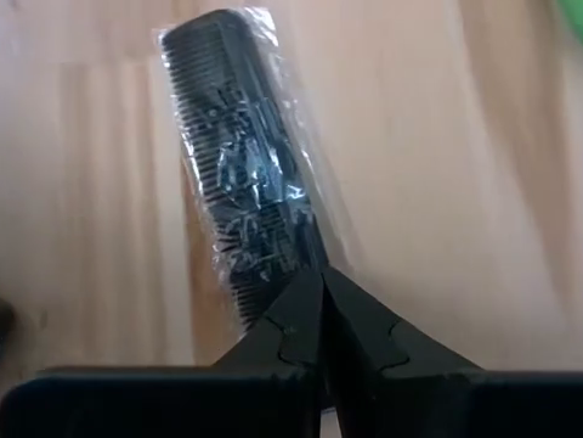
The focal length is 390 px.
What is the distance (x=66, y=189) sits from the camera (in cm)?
12.0

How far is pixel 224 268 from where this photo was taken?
4.42 inches

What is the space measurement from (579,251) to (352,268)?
0.210 feet

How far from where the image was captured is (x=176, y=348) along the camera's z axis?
0.360 ft

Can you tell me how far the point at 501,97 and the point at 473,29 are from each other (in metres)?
0.024

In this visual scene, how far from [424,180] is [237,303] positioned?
0.213 ft

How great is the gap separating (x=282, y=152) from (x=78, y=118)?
68 millimetres

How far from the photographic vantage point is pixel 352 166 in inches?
4.66

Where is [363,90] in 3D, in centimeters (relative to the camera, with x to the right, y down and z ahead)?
(2.2, -4.0, 12.3)

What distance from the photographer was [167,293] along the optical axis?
0.112 meters

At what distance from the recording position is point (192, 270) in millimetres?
113

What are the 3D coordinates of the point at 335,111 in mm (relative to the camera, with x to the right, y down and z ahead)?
(13, -33, 122)

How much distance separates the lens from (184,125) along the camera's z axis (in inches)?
4.67

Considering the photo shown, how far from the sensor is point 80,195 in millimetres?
118

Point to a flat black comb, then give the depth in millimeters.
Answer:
[242,158], 115 millimeters
